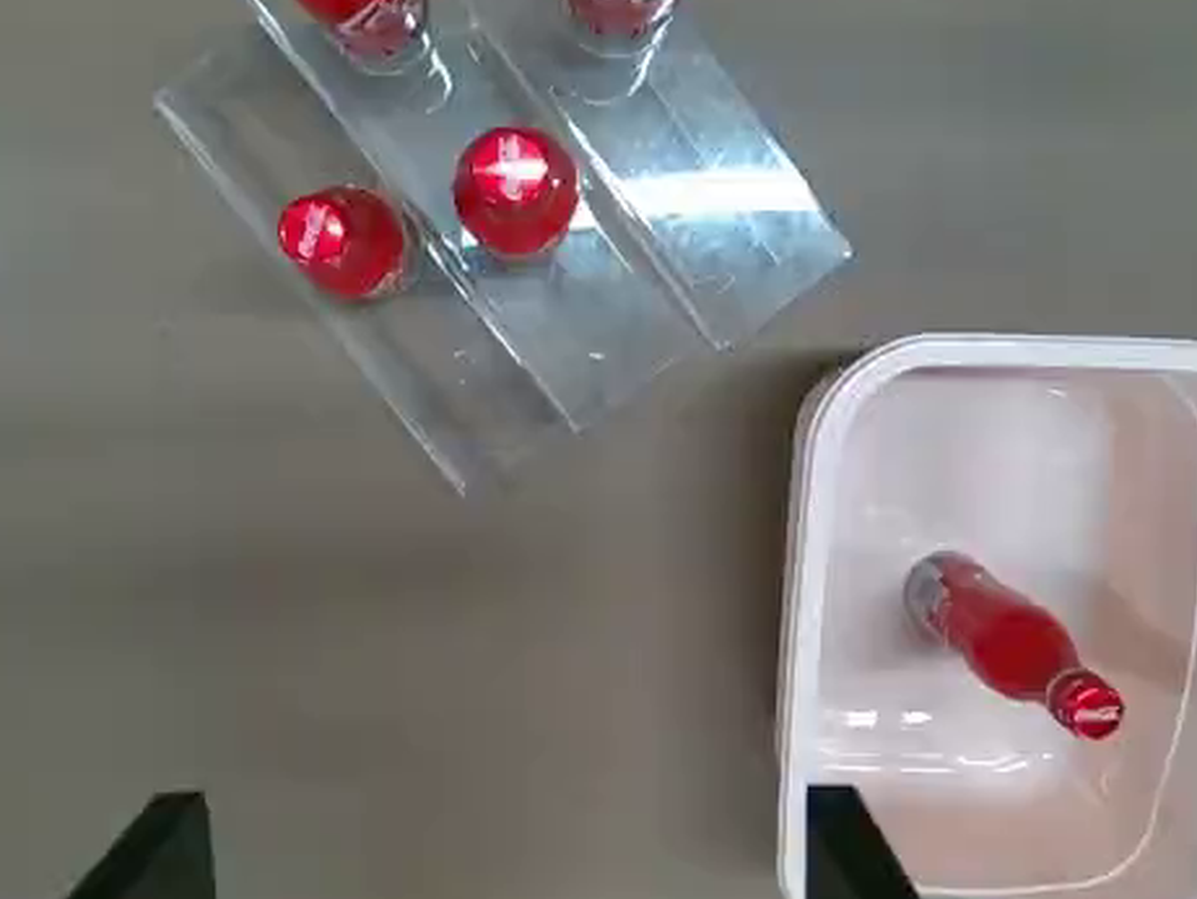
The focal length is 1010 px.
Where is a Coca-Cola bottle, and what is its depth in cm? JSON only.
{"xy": [1008, 643], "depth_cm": 51.6}
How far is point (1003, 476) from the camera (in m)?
0.617
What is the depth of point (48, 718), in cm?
63.9
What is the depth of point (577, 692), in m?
0.641
